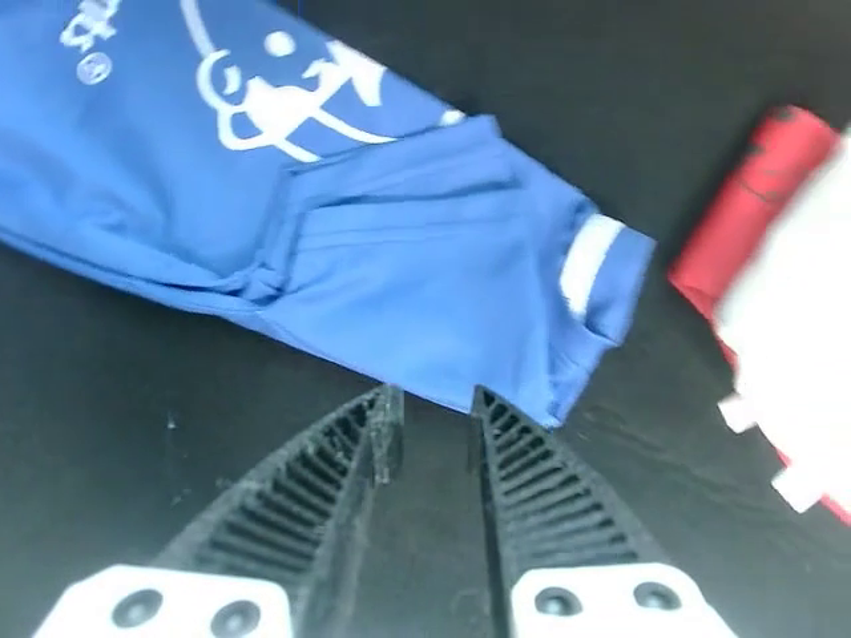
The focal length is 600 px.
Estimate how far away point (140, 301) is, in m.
0.279
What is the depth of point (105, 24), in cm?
27.4
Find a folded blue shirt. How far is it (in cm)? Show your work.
Location: (334, 200)
Edges: (255, 330), (355, 51)
Apparent size = sqrt((355 - 255)**2 + (330 - 51)**2) = 296 px
Physical size ~ 13.8 cm
Depth = focal length * physical size / apparent size = 600 * 13.8 / 296 = 28.0 cm
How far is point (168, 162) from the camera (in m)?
0.276
